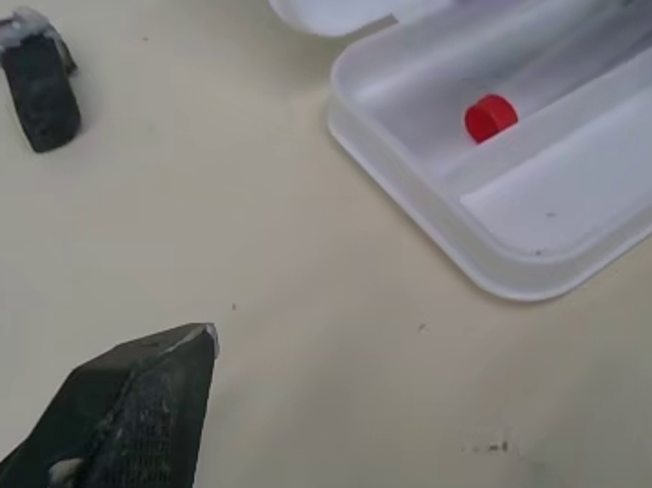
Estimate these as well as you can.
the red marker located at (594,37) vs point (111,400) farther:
red marker located at (594,37)
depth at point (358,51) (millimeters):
208
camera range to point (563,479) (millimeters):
147
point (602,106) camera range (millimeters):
211
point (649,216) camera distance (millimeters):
187
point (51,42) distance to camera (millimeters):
212
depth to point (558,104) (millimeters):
205
